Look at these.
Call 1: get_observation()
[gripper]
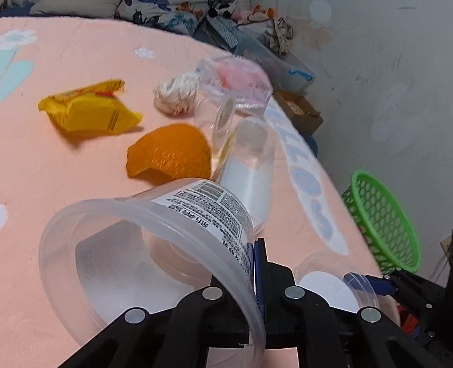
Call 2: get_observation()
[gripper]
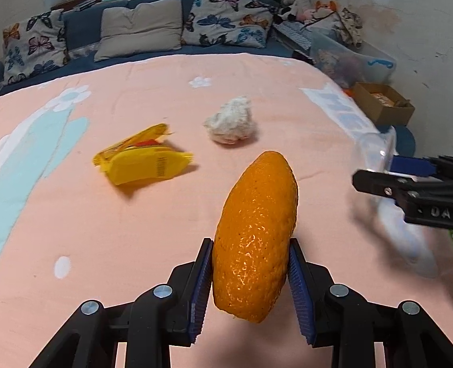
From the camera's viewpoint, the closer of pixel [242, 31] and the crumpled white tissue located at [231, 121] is the crumpled white tissue located at [231, 121].
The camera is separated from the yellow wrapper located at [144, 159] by 0.228m.
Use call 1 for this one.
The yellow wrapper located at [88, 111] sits 0.189m from the camera.
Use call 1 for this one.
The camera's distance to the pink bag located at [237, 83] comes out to 0.358m.
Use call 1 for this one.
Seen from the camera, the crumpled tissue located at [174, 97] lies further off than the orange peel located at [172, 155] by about 0.067m.
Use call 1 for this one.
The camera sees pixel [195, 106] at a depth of 0.331m.
